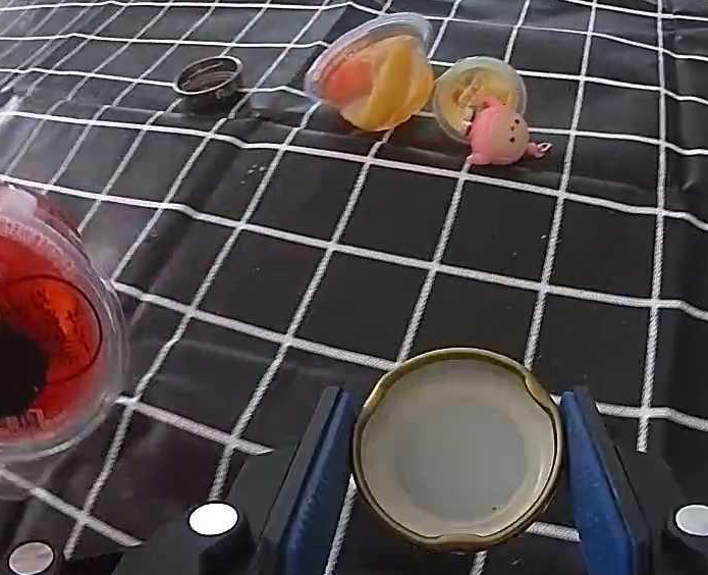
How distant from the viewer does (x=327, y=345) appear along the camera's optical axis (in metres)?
0.25

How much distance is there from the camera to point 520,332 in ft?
0.80

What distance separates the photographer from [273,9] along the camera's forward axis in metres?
0.43

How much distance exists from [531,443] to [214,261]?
8.06 inches

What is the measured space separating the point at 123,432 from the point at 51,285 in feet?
0.49

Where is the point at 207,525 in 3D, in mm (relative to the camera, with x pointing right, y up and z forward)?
(-21, -33, 81)

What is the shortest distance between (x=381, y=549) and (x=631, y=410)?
0.10m

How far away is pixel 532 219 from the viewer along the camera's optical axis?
276 mm

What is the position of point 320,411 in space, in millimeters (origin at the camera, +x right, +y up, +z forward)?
(-6, -22, 112)

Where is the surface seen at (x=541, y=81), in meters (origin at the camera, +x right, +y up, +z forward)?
(0.107, 0.120, 0.339)

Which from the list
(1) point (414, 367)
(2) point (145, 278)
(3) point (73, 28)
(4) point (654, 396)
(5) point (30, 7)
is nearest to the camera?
(1) point (414, 367)

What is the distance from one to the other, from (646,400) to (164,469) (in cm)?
18.5

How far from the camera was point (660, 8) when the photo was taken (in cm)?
37.9

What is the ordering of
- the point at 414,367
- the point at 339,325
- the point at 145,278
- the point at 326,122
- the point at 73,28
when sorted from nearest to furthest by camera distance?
the point at 414,367 < the point at 339,325 < the point at 145,278 < the point at 326,122 < the point at 73,28

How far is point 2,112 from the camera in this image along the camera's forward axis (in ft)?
1.33

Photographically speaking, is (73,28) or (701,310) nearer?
(701,310)

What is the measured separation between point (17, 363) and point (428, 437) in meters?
0.08

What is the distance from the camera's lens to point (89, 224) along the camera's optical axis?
317mm

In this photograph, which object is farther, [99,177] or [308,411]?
[99,177]

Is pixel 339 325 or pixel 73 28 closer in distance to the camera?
pixel 339 325

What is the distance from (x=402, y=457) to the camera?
119 mm

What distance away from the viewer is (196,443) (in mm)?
231

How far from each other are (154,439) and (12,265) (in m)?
0.15
